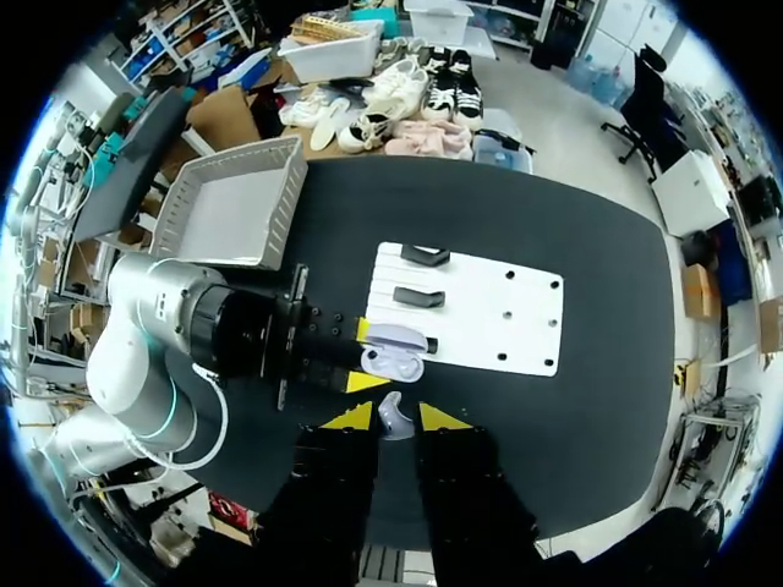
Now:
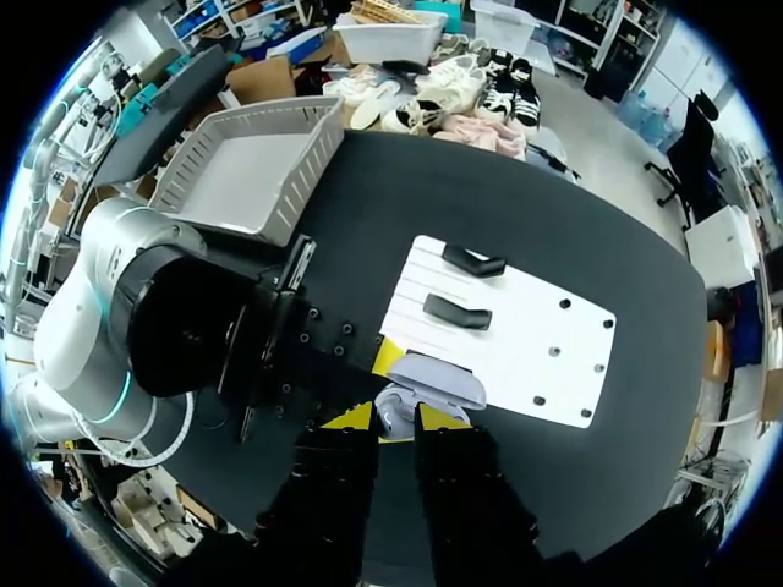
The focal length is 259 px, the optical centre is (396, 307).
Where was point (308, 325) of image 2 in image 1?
[313, 319]
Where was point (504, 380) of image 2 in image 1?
[467, 344]
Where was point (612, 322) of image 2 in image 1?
[558, 282]
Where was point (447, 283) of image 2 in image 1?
[408, 275]
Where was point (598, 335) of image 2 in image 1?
[547, 295]
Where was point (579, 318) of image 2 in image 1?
[525, 284]
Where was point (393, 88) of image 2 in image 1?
[343, 105]
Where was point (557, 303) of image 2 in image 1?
[503, 276]
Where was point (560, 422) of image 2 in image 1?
[525, 373]
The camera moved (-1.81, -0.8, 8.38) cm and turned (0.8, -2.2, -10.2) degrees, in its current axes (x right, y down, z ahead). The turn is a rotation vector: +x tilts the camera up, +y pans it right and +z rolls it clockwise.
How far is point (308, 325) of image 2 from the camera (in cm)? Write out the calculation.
In image 1: (313, 319)
Lens distortion: small
With the camera's turn undone = (313, 319) rotated by (-0.8, 2.2, 10.2) degrees = (323, 309)
Parallax in y = 309 - 325 = -16 px
Pixels from centre = 309 - 307 = 2 px
Depth = (focal length * move down - pixels from centre * move ahead) / parallax = (259 * (-0.8) - 2 * 8.38) / (-16) = (-207.2 - 16.76) / (-16) = -223.96 / (-16) = 14.0 cm
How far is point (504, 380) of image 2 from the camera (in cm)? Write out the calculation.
In image 1: (467, 344)
Lens distortion: too large to triangulate
Depth by eye ≈ 26.4 cm
